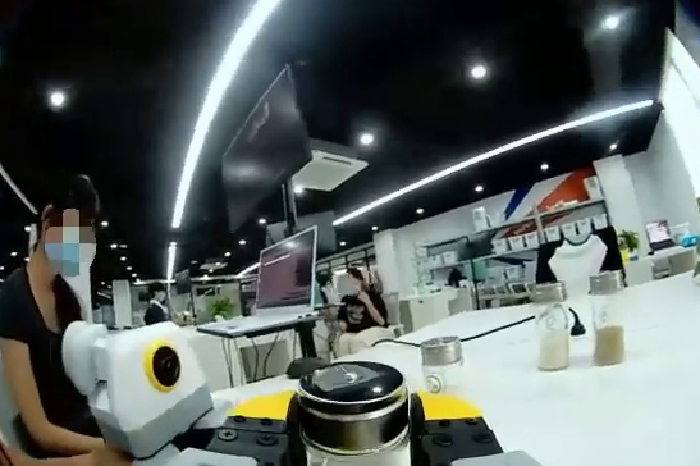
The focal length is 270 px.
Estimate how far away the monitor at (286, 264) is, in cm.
84.9
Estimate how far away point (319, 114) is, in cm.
261.8
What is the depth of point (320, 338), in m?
2.115
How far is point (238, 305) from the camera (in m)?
5.156
